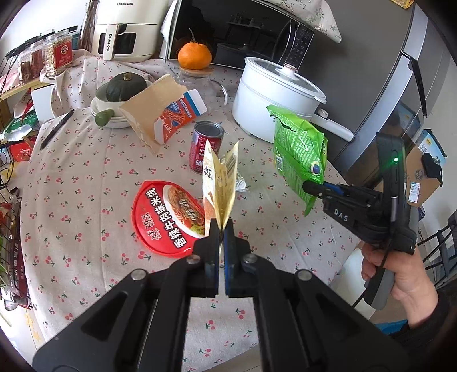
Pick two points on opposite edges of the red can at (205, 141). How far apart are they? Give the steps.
Real span ≈ 9.5 cm
Endpoints: (197, 172), (211, 121)
Span in the image = √((211 − 197)² + (172 − 121)²) = 53 px
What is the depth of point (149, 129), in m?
0.301
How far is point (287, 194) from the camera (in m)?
0.353
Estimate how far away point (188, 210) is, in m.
0.240
